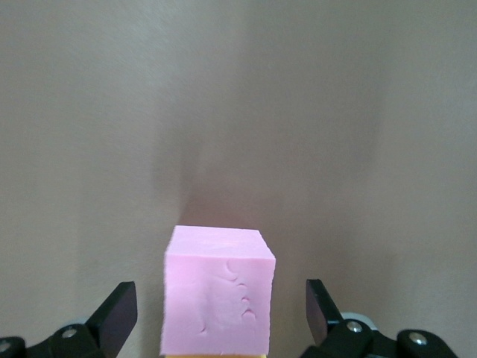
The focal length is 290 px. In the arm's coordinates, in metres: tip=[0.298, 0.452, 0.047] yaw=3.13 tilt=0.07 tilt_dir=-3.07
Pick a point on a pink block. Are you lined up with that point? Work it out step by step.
Pink block: at (218, 298)
Going straight down, the gripper lands at: (221, 285)
Gap right in the image ≈ -0.002 m
Gap up in the image ≈ -0.001 m
Image right, in the arm's axes = (cos(yaw), sin(yaw)) = (cos(3.13), sin(3.13)) = (-1.000, 0.012)
Image up, in the arm's axes = (-sin(yaw), cos(yaw)) = (-0.012, -1.000)
Move = gap right × image right + gap up × image up = -0.002 × (-1.000, 0.012) + (-0.001) × (-0.012, -1.000) = (0.002, 0.001) m
Goal = tip + move = (0.298, 0.452) + (0.002, 0.001) = (0.300, 0.453) m
Distance to move = √(0.002² + 0.001²) = 0.002 m
Lined up (within 0.02 m)? 0.002 < 0.02, so yes
